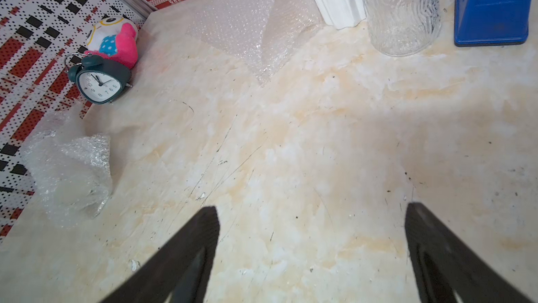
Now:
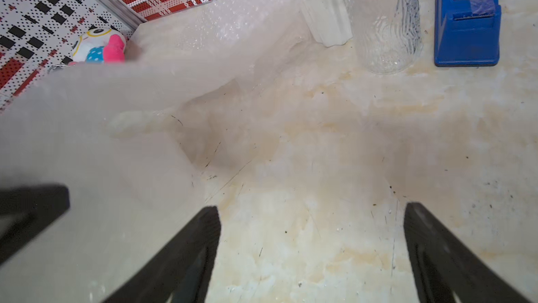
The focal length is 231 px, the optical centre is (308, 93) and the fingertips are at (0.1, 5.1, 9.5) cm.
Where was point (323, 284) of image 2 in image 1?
[336, 270]
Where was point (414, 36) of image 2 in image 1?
[432, 14]
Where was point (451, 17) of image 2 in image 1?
out of view
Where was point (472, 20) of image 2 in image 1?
out of view
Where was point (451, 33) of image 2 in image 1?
[475, 8]
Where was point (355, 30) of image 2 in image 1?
[368, 9]
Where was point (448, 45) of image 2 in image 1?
[471, 22]
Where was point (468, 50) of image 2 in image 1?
[493, 27]
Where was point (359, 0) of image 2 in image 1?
out of view
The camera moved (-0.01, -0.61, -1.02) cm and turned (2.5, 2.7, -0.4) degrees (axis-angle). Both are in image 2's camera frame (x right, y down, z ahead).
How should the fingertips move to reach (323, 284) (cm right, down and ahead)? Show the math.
Match in image 1: (336, 270)
Lens distortion: small
Corrected for the turn = (336, 270) rotated by (-2.5, -2.7, 0.4) degrees = (324, 286)
Parallax in y = 286 − 284 = 2 px, too small to triangulate
Depth ≈ 21.1 cm
Right of the camera ≈ 1.4 cm
Down from the camera ≈ 16.3 cm
From the fingertips = (right, down, depth) − fingertips = (1.4, 16.3, 21.1) − (0.1, 5.1, 9.5) = (1.3, 11.2, 11.6) cm
Between the fingers? no
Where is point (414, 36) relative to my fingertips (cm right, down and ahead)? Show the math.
Match in image 1: (432, 14)
Lens distortion: small
Corrected for the turn = (432, 14) rotated by (-2.5, -2.7, 0.4) degrees = (417, 28)
Parallax in y = 28 − 36 = -8 px, too small to triangulate
Depth ≈ 26.6 cm
Right of the camera ≈ 12.2 cm
Down from the camera ≈ -6.1 cm
From the fingertips = (right, down, depth) − fingertips = (12.2, -6.1, 26.6) − (0.1, 5.1, 9.5) = (12.1, -11.2, 17.1) cm
Between the fingers? no
